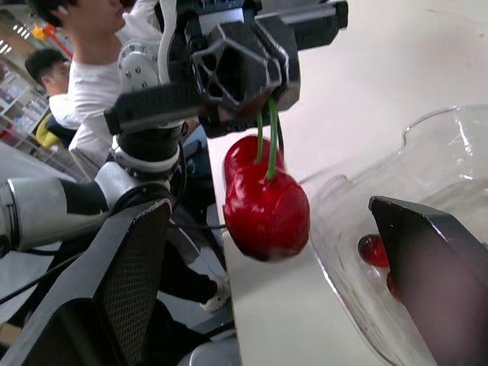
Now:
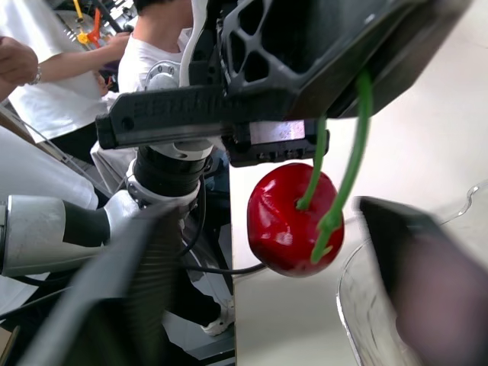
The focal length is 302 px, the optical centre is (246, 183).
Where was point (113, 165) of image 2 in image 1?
[91, 157]
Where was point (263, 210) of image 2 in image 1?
moved
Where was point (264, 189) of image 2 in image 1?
moved
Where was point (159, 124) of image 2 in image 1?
moved
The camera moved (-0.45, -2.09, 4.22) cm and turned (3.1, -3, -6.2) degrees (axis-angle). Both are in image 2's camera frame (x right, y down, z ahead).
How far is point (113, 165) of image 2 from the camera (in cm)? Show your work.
Same point in image 1: (91, 157)
Lens distortion: small
With the camera's turn undone = (91, 157) rotated by (-3.1, 3, 6.2) degrees = (114, 159)
Shift in y = 159 - 165 = -6 px, too small to triangulate
Depth by eye ≈ 95.6 cm
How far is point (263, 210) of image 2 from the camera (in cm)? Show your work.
Same point in image 1: it moved, so can't triangulate
Depth by eye ≈ 9.2 cm
